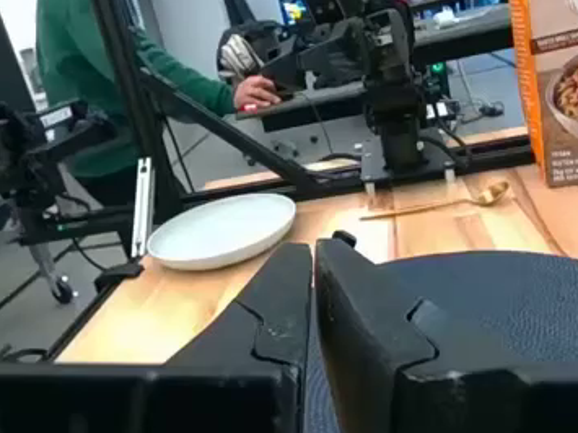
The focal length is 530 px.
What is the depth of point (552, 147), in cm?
58.1
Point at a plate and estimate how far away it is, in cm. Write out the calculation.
Position in the image: (225, 231)
Opposite edges: (150, 253), (295, 212)
Size in the image = √((295 − 150)² + (253 − 212)²) = 151 px
True size ≈ 19.2 cm
Depth = focal length × true size ÷ size in the image = 530 × 19.2 ÷ 151 = 67.4 cm
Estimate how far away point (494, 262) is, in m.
0.479
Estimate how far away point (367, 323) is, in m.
0.072
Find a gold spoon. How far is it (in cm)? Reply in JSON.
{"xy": [489, 197], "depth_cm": 61.3}
